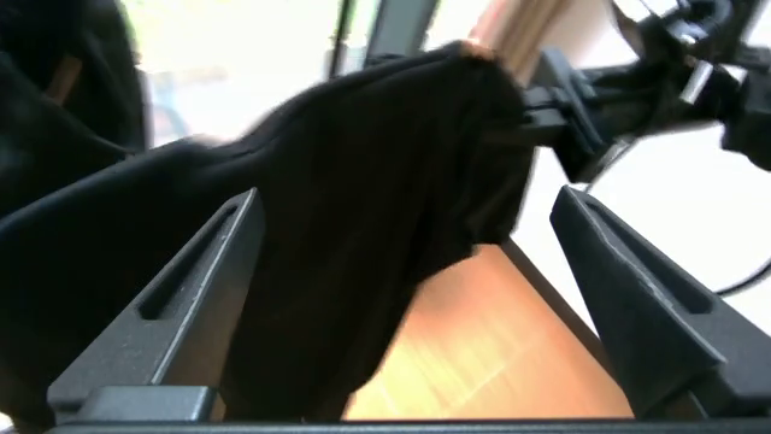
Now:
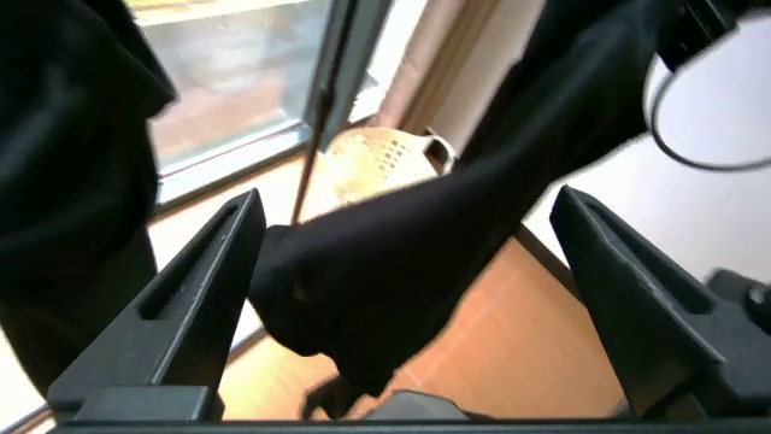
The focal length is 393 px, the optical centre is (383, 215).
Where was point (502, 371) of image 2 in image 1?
out of view
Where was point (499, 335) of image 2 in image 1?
[510, 397]
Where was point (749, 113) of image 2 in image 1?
out of view
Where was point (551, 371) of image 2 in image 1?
out of view
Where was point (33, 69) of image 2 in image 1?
out of view
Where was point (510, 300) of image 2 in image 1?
[526, 360]
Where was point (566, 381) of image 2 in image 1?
out of view
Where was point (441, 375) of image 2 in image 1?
out of view
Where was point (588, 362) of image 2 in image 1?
out of view
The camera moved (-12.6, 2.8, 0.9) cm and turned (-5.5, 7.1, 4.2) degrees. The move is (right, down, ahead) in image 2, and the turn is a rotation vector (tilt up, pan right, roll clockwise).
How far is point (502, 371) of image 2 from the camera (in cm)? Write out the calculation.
Same point in image 1: out of view, so can't triangulate
Depth ≈ 141.5 cm
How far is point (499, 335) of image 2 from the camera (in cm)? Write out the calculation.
Same point in image 1: (510, 397)
Lens distortion: small
With the camera's turn undone = (510, 397) rotated by (5.5, -7.1, -4.2) degrees = (465, 341)
Disparity in x = 465 - 499 = -34 px
Pixels from centre = 465 - 383 = 82 px
Depth = (focal length * move right - pixels from centre * move ahead) / disparity = (393 * (-12.6) - 82 * 0.9) / (-34) = (-4951.8 - 73.8) / (-34) = -5025.6 / (-34) = 147.8 cm
